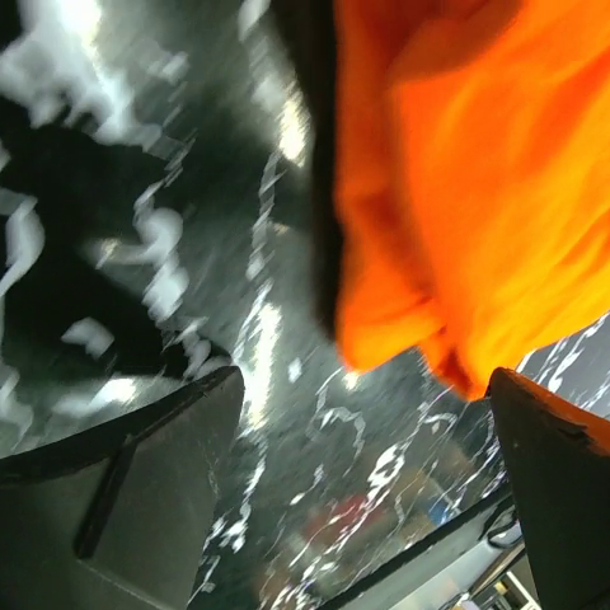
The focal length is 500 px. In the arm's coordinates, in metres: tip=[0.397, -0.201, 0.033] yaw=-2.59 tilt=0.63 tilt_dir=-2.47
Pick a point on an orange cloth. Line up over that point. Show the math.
Orange cloth: at (534, 146)
Where the gripper would land: (320, 327)
Error right in the image ≈ 0.043 m
Error up in the image ≈ 0.065 m
Image right, in the arm's axes = (cos(yaw), sin(yaw)) = (cos(-2.59), sin(-2.59)) = (-0.852, -0.524)
Image up, in the arm's axes = (-sin(yaw), cos(yaw)) = (0.524, -0.852)
Move = error right · image right + error up · image up = 0.043 · (-0.852, -0.524) + 0.065 · (0.524, -0.852) = (-0.003, -0.078) m
Target = tip + move = (0.397, -0.201) + (-0.003, -0.078) = (0.394, -0.279) m
Distance to move = √((-0.003)² + (-0.078)²) = 0.078 m
Lined up already (within 0.02 m)? 0.078 ≥ 0.02, so no
